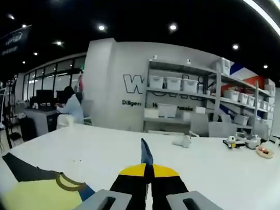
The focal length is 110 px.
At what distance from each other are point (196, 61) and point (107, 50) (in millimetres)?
2269

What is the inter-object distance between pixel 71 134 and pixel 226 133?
1568 mm

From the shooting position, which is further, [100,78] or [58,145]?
[100,78]

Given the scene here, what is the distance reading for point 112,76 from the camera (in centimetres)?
264.1

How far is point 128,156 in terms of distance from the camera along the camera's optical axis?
546mm

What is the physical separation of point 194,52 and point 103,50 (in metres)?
2.358

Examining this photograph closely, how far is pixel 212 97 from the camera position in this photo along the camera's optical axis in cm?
183.5

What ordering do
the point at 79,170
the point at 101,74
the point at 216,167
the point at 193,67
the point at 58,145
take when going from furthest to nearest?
the point at 101,74 → the point at 193,67 → the point at 58,145 → the point at 216,167 → the point at 79,170

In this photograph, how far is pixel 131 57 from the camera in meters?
2.599

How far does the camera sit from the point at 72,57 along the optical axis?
3.171 m

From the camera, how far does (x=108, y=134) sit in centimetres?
85.4

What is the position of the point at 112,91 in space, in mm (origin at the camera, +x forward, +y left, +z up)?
(2653, 674, 352)

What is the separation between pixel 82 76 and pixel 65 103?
898 millimetres

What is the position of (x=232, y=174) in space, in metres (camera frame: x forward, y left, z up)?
(0.306, -0.452, -0.334)

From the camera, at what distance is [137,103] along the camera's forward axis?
263.7cm

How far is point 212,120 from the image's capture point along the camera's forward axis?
1.925 m

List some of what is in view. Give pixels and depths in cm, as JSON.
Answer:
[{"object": "seated person", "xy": [71, 106], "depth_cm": 185.3}]

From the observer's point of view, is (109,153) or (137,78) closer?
(109,153)
